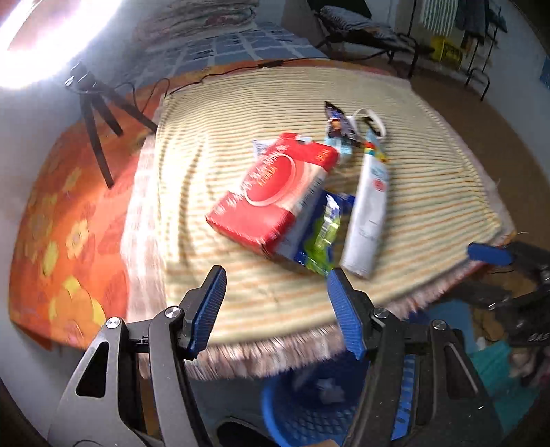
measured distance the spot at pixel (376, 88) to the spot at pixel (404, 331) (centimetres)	50
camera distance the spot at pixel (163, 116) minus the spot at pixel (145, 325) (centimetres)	24
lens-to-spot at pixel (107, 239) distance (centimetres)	22
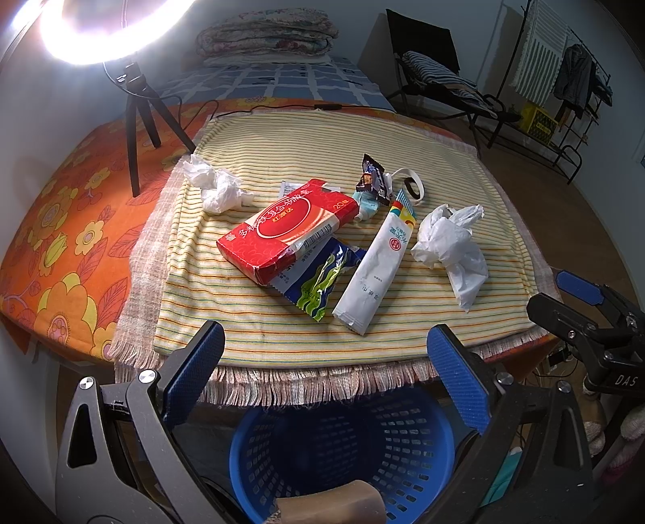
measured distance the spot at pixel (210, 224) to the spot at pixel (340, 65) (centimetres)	131
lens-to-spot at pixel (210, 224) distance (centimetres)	26
